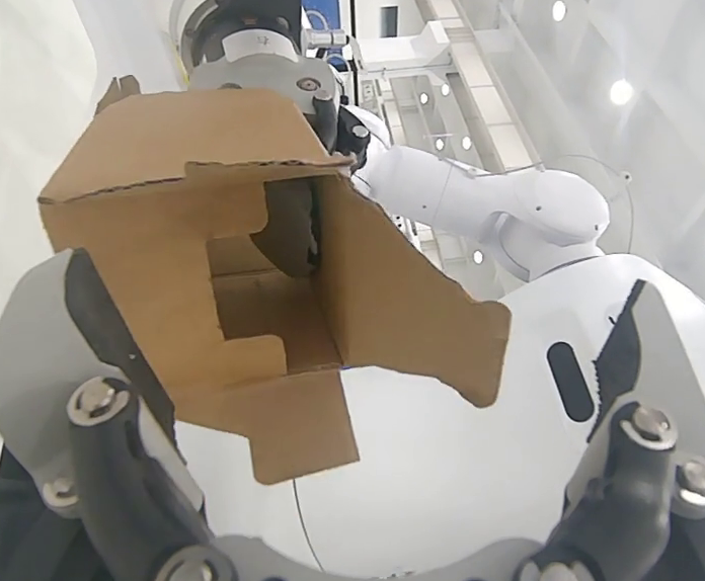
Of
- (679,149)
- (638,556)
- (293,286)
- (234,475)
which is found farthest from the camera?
(679,149)

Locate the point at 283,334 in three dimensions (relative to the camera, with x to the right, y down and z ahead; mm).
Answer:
(-27, 17, 193)

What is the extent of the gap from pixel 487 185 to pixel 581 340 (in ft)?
0.788

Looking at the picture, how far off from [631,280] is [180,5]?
429 millimetres

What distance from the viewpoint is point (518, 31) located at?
5905 millimetres

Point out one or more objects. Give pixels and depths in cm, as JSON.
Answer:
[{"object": "carton", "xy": [185, 225], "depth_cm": 14.0}]

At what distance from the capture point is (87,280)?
10.6 centimetres

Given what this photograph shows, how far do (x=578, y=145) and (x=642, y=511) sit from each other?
586.4 centimetres

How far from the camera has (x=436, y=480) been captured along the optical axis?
0.431 meters

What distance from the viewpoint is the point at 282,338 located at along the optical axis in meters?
0.190

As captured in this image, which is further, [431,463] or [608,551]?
[431,463]

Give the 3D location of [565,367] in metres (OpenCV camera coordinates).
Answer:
(0.182, 0.066, 0.407)

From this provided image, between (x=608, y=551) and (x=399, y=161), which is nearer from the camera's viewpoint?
(x=608, y=551)

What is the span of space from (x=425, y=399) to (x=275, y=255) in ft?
0.962

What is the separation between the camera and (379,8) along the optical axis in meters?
6.613

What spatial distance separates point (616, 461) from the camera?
75mm

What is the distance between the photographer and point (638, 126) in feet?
14.883

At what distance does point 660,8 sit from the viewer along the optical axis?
13.580ft
